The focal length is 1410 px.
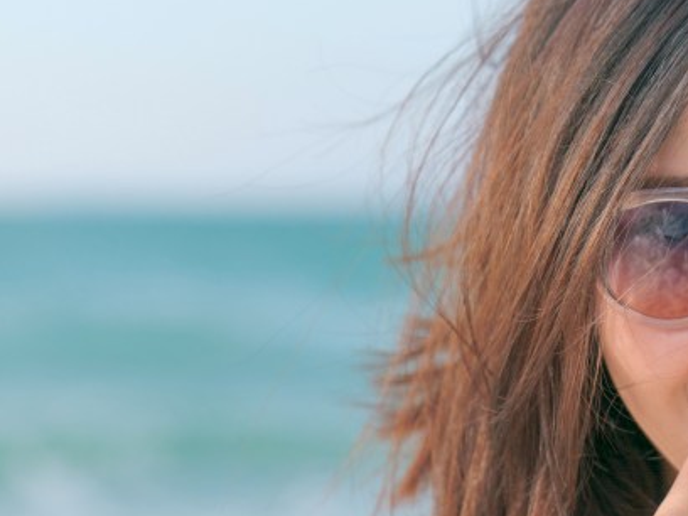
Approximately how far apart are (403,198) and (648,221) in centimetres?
82

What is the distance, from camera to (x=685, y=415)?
2167mm

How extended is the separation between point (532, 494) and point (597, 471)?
0.13 meters

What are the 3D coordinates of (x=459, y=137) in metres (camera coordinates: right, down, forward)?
(0.22, -0.23, 2.65)

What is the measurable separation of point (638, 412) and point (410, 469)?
27.4 inches

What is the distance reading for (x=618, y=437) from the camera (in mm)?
2434

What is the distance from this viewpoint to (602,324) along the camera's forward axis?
2.18m

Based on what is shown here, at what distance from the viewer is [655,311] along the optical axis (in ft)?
6.84

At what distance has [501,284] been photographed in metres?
2.27

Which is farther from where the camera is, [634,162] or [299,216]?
[299,216]

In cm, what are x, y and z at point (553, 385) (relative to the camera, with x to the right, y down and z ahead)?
(35, 21, 231)

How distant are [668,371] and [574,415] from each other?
22 centimetres

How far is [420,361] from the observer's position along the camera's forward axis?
2830mm

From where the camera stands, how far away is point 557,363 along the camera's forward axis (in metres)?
2.28

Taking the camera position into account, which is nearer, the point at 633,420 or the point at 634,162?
the point at 634,162

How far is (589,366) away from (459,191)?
52cm

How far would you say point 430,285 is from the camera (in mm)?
2722

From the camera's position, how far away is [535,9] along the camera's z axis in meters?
2.39

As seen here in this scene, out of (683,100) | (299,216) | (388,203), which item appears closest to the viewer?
(683,100)

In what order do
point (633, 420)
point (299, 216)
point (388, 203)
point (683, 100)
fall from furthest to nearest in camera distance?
point (299, 216) > point (388, 203) > point (633, 420) > point (683, 100)

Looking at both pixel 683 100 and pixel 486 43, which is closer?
pixel 683 100

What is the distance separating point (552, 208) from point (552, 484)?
1.68ft

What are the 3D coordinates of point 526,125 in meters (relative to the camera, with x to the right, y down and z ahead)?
(0.30, -0.21, 2.26)
